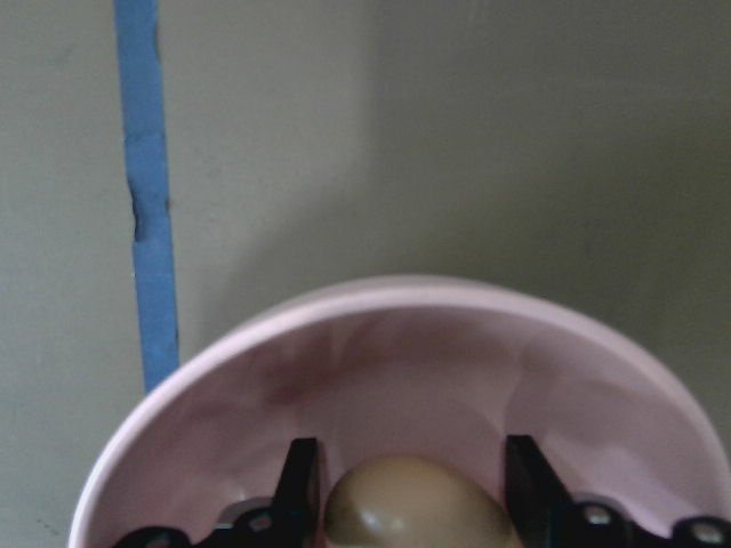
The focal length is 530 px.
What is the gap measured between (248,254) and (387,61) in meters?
0.060

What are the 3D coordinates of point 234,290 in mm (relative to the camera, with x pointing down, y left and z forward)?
(5, 37, 142)

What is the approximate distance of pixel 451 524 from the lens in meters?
0.129

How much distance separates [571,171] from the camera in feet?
0.459

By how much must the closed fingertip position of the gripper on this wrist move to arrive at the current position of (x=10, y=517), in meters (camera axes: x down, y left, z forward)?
(0.017, 0.122, 0.000)

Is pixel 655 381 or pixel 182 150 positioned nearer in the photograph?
pixel 182 150

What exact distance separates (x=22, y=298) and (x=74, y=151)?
43 mm

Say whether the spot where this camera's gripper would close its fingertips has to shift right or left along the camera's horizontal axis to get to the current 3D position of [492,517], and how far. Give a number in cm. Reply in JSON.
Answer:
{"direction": "right", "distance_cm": 1.9}

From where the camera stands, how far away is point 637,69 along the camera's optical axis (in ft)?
0.439

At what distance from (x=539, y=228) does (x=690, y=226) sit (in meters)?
0.043

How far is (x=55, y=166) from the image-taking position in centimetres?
13.2

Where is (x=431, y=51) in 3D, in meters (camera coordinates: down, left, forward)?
(-0.054, -0.015, 0.130)

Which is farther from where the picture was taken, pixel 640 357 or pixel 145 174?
pixel 640 357

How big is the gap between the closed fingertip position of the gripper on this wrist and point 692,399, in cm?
8.9

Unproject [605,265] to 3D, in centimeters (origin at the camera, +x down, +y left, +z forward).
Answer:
(-0.2, -6.6, 14.8)

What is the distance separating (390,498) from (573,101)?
0.112 m

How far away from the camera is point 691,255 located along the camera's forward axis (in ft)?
0.490

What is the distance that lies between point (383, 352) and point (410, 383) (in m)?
0.014

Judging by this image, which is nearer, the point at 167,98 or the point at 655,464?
the point at 167,98

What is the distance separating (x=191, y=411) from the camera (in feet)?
0.450

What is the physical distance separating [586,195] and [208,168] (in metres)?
0.100

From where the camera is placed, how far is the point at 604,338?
0.152m

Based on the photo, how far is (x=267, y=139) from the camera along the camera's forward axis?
133mm

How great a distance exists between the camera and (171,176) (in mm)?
134
